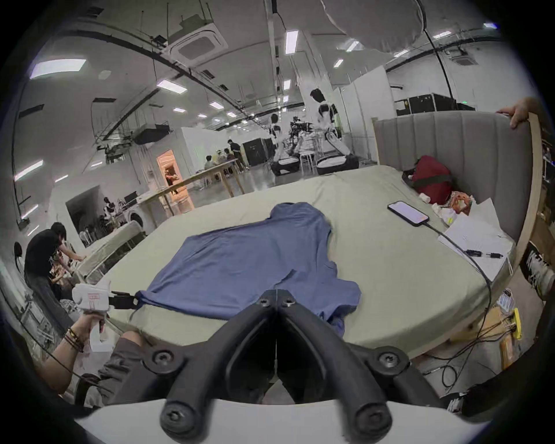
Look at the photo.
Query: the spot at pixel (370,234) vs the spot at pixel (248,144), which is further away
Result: My answer is the spot at pixel (248,144).
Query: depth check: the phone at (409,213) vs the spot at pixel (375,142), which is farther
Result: The spot at pixel (375,142) is further away.
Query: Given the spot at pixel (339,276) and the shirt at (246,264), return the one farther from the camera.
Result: That's the shirt at (246,264).
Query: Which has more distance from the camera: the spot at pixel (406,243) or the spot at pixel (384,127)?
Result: The spot at pixel (384,127) is the more distant one.
